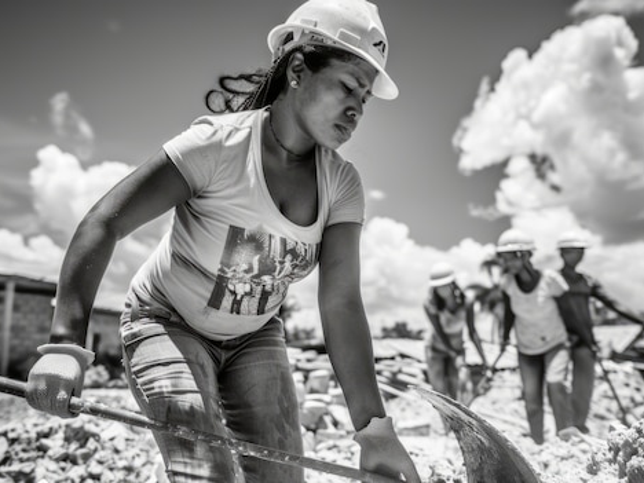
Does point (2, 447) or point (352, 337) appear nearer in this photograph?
point (352, 337)

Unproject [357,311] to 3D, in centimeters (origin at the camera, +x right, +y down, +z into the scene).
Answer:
(13, 26, 193)

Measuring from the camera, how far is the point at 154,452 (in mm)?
4822

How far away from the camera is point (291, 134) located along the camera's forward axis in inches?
74.2

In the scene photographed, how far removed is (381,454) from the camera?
66.1 inches

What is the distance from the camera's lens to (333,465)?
4.91 feet

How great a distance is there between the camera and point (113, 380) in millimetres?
15932

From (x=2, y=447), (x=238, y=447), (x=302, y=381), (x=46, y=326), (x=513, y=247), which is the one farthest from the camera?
(x=46, y=326)

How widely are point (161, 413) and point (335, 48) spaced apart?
1.27 meters

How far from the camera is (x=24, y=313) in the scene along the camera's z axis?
15819 mm

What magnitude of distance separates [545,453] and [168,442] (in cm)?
302

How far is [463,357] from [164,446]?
239 inches

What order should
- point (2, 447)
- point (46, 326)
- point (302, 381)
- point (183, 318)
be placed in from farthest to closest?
point (46, 326), point (302, 381), point (2, 447), point (183, 318)

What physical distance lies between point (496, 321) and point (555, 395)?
656cm

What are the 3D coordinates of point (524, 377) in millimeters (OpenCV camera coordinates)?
(2091, 1403, 5416)

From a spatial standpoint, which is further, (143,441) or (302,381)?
(302,381)

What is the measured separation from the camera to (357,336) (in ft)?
6.23

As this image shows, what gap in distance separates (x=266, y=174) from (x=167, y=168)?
354 mm

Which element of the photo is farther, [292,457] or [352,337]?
[352,337]

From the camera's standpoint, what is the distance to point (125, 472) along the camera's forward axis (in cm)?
421

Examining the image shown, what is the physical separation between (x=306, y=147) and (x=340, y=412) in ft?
17.2

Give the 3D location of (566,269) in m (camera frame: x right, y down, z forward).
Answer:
(2.73, 0.31, 5.87)

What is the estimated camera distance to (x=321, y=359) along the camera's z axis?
12.3 metres
